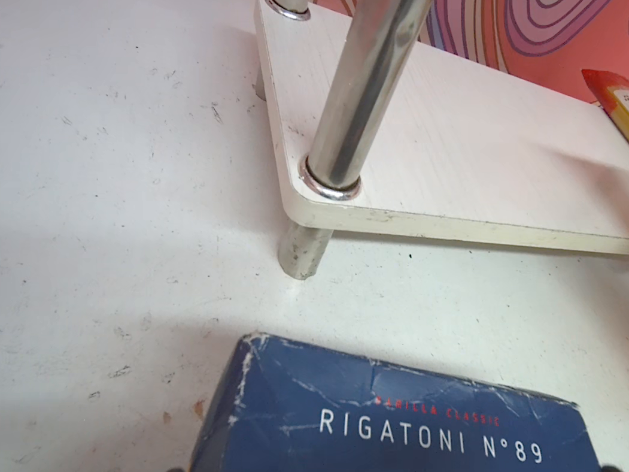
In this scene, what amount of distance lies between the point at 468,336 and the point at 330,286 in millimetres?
93

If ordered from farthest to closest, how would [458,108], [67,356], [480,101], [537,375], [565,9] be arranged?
[565,9] > [480,101] > [458,108] > [537,375] > [67,356]

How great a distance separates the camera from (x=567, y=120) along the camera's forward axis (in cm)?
35.5

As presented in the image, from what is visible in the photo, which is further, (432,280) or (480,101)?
(480,101)

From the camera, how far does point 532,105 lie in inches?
13.62

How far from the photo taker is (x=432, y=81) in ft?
0.998

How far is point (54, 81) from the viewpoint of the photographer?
0.282 m

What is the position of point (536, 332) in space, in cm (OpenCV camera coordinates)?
(15.8, 6.4, 25.9)

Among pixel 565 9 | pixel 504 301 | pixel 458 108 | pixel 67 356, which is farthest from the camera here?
pixel 565 9

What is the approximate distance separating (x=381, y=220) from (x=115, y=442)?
0.139m

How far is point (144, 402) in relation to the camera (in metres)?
0.177

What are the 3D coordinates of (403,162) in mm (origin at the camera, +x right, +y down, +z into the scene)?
(52, -38, 223)

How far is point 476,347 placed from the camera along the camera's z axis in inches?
9.28

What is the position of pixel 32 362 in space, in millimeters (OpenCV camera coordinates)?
(-107, 47, 178)

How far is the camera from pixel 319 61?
10.42 inches

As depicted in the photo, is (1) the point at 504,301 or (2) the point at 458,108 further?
(2) the point at 458,108

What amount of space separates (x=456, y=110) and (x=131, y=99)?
218 millimetres

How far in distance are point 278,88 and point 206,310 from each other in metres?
0.116

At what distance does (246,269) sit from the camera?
0.758 ft

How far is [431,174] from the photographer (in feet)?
0.734

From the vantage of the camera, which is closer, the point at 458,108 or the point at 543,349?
the point at 543,349

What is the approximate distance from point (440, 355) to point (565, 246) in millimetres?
110

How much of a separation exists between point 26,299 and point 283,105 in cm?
14.0
